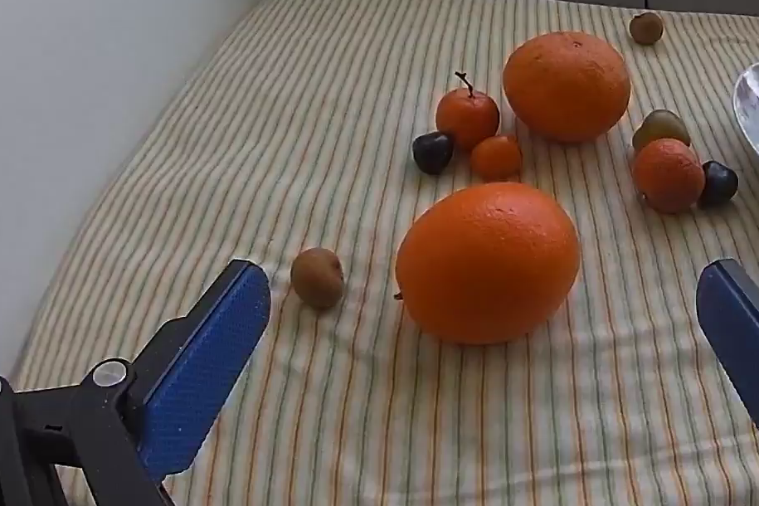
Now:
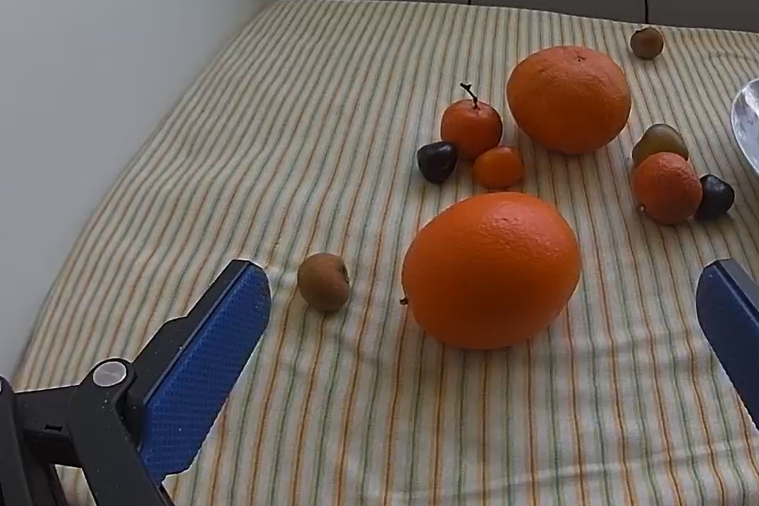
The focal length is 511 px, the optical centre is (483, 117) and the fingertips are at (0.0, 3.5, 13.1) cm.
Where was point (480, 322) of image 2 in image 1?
[477, 317]
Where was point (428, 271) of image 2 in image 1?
[423, 266]
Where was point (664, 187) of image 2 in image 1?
[665, 174]
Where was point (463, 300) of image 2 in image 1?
[459, 295]
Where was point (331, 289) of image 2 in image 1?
[324, 286]
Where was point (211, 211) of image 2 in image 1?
[205, 209]
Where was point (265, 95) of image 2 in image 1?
[260, 90]
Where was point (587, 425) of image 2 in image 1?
[588, 422]
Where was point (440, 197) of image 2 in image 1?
[436, 188]
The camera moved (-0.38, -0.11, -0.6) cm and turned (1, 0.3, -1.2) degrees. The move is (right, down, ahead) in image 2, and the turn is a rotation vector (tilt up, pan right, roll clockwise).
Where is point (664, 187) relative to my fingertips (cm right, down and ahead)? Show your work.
In image 1: (665, 174)
Lens distortion: small
Corrected for the turn = (665, 174) rotated by (-1, -0.3, 1.2) degrees = (661, 187)
Shift in x = 661 - 664 = -3 px, too small to triangulate
Depth by eye ≈ 24.7 cm
Right of the camera ≈ 9.2 cm
Down from the camera ≈ 3.5 cm
Offset = (right, down, depth) - fingertips = (9.2, 3.5, 24.7) - (0.0, 3.5, 13.1) = (9.2, 0.0, 11.6) cm
Would the fingertips close on that exact spot? no
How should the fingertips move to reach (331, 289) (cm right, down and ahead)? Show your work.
In image 1: (324, 286)
Lens distortion: too large to triangulate
Depth by eye ≈ 20.7 cm
Right of the camera ≈ -6.6 cm
Down from the camera ≈ 7.5 cm
Offset = (right, down, depth) - fingertips = (-6.6, 7.5, 20.7) - (0.0, 3.5, 13.1) = (-6.6, 4.0, 7.6) cm
Would the fingertips close on that exact spot? no
